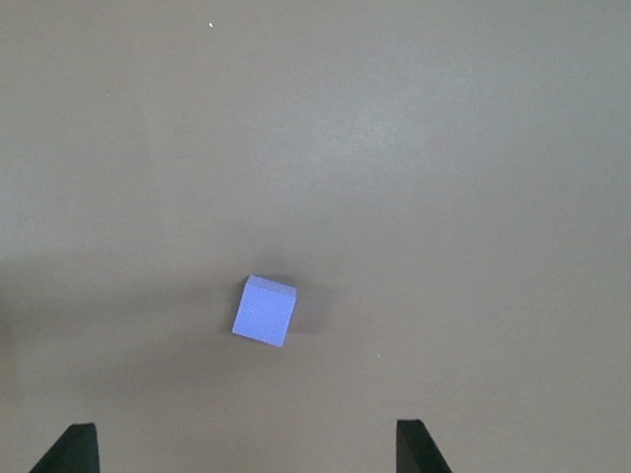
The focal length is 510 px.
Prompt: How much does the wrist need to advance for the fingertips to be even with the loose purple cube @ (261, 310), in mm? Tell me briefly.
Response: 405 mm in the pointing direction.

Prompt: If the jaws kept going straight ahead, would they pass within 50 mm of the loose purple cube @ (261, 310)? Return a boolean.
Response: False

